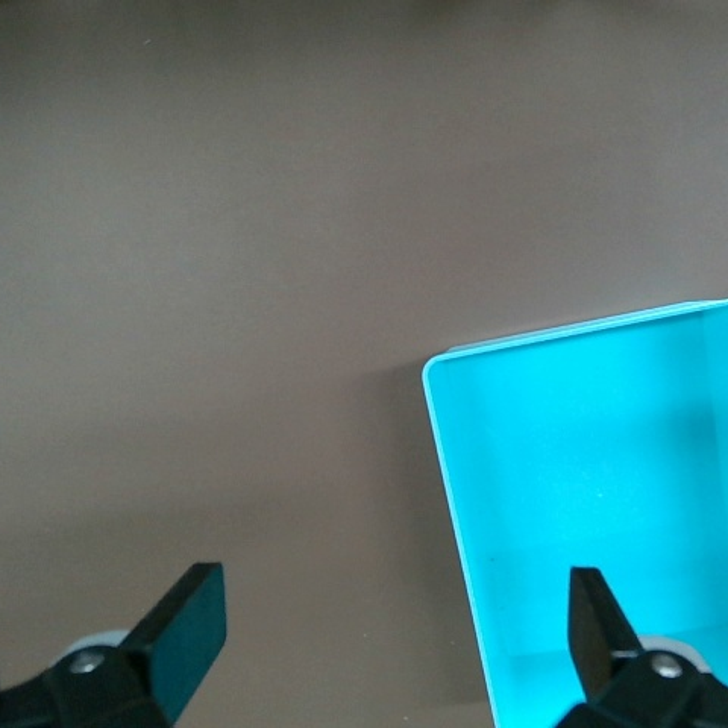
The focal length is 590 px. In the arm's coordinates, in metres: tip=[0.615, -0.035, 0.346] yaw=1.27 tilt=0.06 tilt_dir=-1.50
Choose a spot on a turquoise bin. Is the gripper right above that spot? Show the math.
Turquoise bin: pixel (616, 443)
Going straight down, the gripper lands at: (445, 387)
Gap right in the picture ≈ 0.147 m
Gap up in the picture ≈ -0.058 m
Picture right, in the arm's axes = (cos(yaw), sin(yaw)) = (cos(1.27), sin(1.27)) = (0.296, 0.955)
Picture up, in the arm's axes = (-sin(yaw), cos(yaw)) = (-0.955, 0.296)
Move = gap right × picture right + gap up × picture up = 0.147 × (0.296, 0.955) + (-0.058) × (-0.955, 0.296) = (0.099, 0.123) m
New position = tip + move = (0.615, -0.035) + (0.099, 0.123) = (0.714, 0.088) m
Distance to move = √(0.099² + 0.123²) = 0.158 m
Lined up (within 0.02 m)? 0.158 ≥ 0.02, so no
